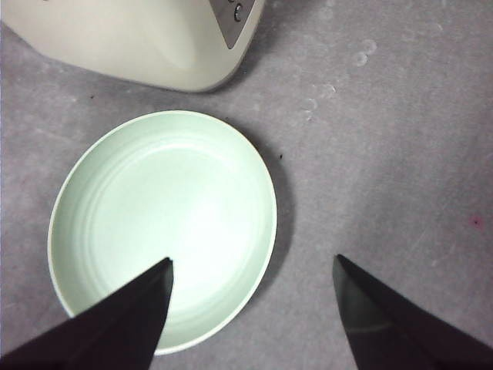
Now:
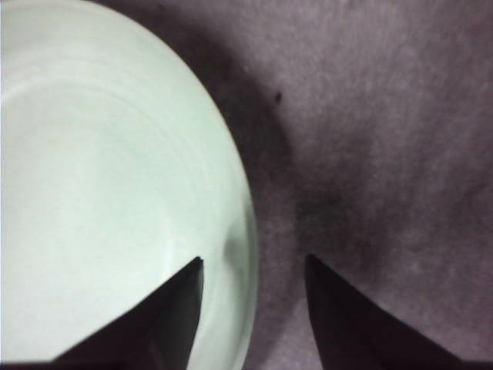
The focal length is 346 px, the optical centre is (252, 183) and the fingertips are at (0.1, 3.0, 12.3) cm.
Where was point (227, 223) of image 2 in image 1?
[265, 209]
